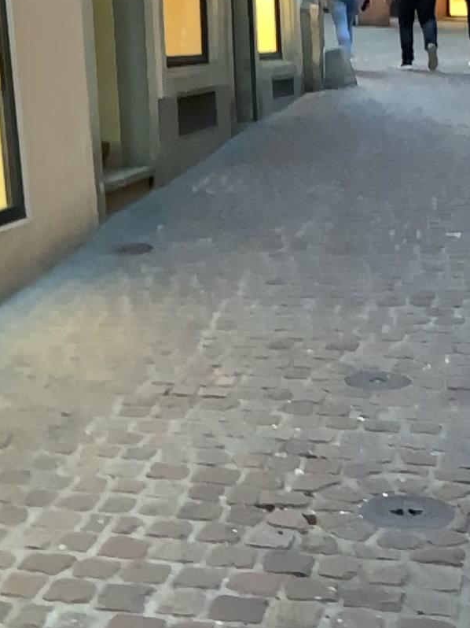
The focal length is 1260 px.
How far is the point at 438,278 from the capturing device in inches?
191

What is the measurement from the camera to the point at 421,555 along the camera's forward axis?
2.59 meters

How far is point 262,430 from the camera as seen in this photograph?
3.29 meters

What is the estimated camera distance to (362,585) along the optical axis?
8.09 feet

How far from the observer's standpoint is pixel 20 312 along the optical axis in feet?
14.8

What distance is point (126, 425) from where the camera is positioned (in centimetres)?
335

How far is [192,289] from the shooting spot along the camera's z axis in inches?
189
